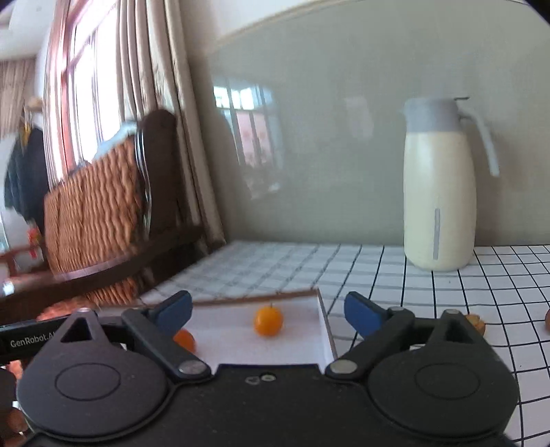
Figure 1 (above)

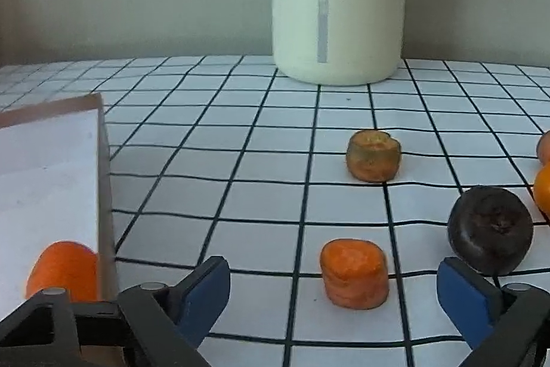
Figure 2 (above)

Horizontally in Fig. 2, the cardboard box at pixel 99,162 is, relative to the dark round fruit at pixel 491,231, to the left.
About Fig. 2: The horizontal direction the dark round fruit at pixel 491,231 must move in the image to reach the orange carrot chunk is left.
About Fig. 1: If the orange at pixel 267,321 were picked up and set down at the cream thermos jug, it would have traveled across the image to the right.
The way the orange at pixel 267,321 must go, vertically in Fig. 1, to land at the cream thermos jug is up.
